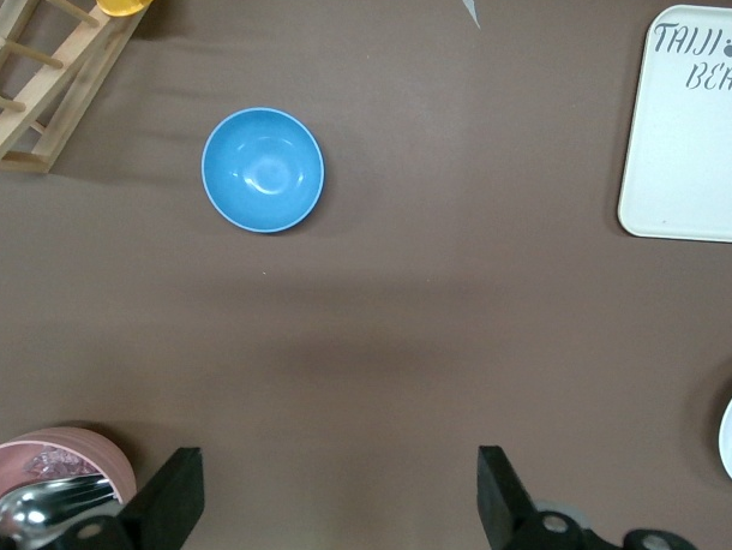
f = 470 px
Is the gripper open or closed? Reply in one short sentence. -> The gripper is open.
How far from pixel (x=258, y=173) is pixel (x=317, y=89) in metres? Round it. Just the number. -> 0.12
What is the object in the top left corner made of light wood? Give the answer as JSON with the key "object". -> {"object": "wooden rack"}
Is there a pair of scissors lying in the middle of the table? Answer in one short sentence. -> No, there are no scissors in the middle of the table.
